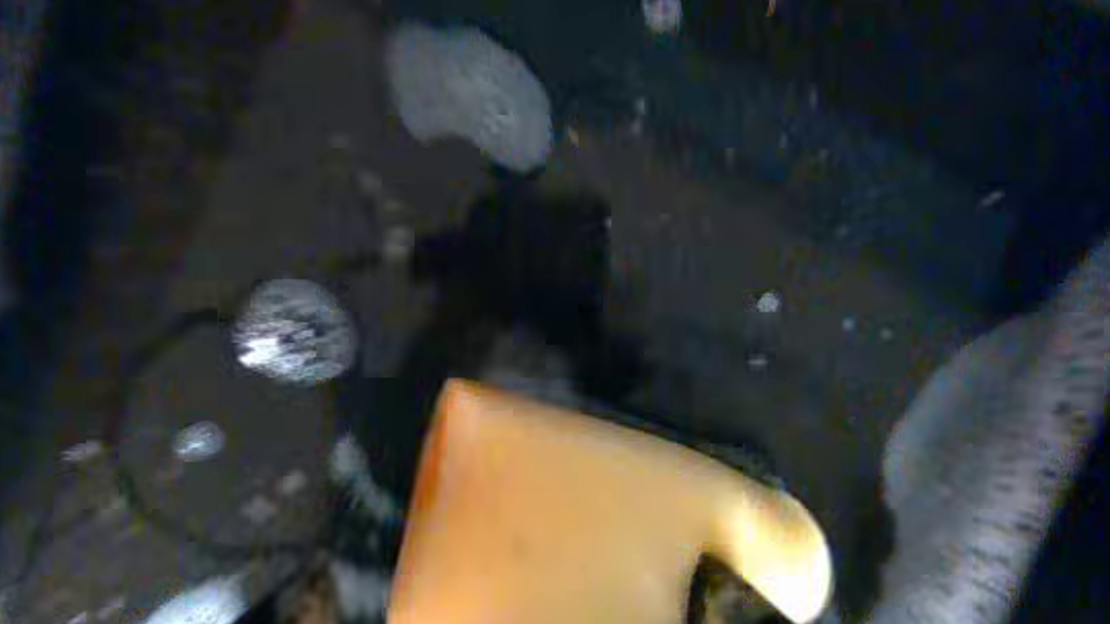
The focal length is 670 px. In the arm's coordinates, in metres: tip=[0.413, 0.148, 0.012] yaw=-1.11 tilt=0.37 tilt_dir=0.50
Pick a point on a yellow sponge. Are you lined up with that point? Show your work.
Yellow sponge: pixel (563, 505)
Where the gripper would land: (509, 589)
Offset right in the image ≈ 0.008 m
Offset up in the image ≈ 0.015 m
Image right, in the arm's axes = (cos(yaw), sin(yaw)) = (cos(-1.11), sin(-1.11)) = (0.445, -0.896)
Image up, in the arm's axes = (-sin(yaw), cos(yaw)) = (0.896, 0.445)
Move = offset right · image right + offset up · image up = 0.008 · (0.445, -0.896) + 0.015 · (0.896, 0.445) = (0.017, 0.000) m
Target = tip + move = (0.413, 0.148) + (0.017, 0.000) = (0.430, 0.148) m
Length of the move = √(0.017² + 0.000²) = 0.017 m
Lined up (within 0.02 m)? 0.017 < 0.02, so yes
